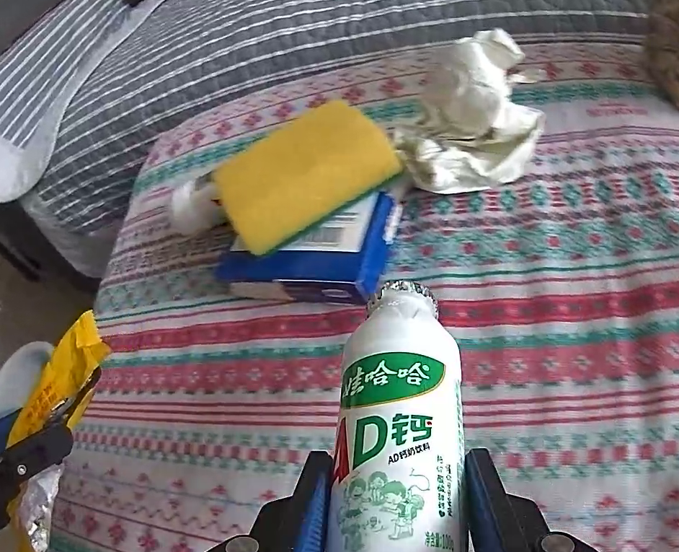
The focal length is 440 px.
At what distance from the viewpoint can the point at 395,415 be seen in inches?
3.98

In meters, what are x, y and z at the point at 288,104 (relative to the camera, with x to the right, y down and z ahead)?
(-0.043, -0.138, 0.339)

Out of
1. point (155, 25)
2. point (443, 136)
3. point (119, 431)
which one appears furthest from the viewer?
point (155, 25)

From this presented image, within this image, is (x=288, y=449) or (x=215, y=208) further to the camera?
(x=215, y=208)

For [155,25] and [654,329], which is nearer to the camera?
[654,329]

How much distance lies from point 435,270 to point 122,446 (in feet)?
0.700

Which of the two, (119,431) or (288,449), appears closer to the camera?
(288,449)

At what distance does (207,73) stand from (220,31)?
0.051m

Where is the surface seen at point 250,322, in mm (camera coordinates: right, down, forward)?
(-51, 25, 249)

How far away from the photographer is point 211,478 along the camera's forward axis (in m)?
0.206

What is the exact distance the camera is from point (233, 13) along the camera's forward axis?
1.329 feet

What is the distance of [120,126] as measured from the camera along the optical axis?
1.474 feet

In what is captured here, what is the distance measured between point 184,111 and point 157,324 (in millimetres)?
248

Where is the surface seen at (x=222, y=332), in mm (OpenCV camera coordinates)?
(-69, 31, 253)

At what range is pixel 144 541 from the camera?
0.658ft

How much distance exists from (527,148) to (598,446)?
0.156m

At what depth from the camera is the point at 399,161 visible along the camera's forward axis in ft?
0.718

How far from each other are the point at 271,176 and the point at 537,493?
189 millimetres

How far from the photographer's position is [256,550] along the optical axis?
0.071 m

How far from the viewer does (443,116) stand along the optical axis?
22.1cm

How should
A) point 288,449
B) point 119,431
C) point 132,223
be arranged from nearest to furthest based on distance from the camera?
point 288,449, point 119,431, point 132,223

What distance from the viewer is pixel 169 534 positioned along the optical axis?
198 mm

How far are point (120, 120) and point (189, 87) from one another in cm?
10.8
